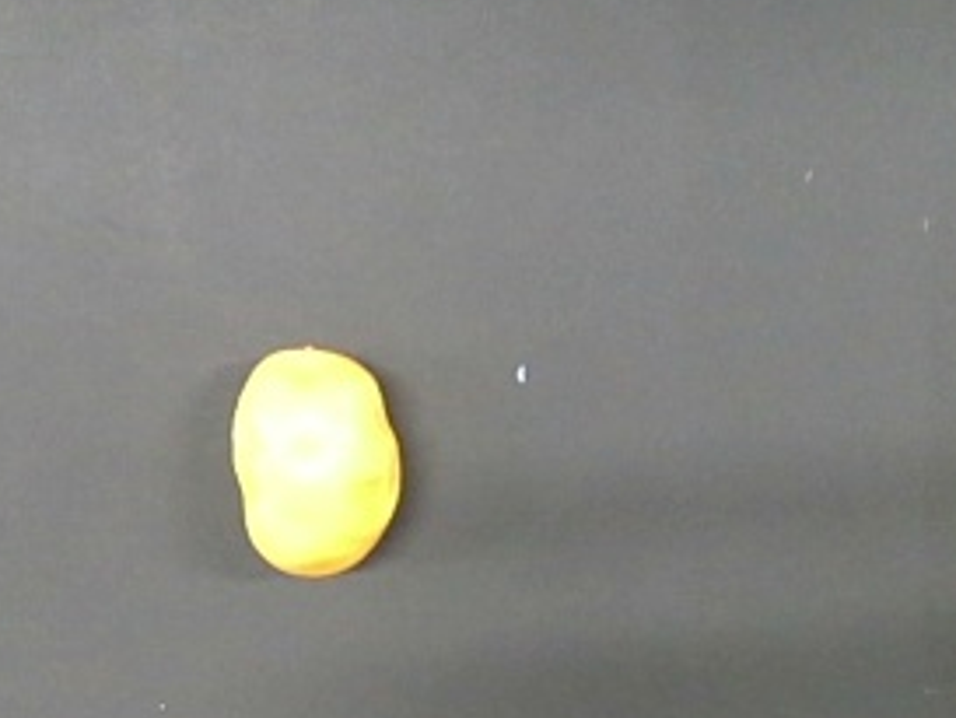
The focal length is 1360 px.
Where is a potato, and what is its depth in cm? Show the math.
Pixel: (316, 464)
Edges: (318, 348), (318, 576)
Apparent span = 576 - 348 = 228 px
Physical span ~ 9.4 cm
Distance from the camera = focal length * physical span / apparent span = 1360 * 9.4 / 228 = 56.1 cm
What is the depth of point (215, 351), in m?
0.58
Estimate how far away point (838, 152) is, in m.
0.56
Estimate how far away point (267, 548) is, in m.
0.57
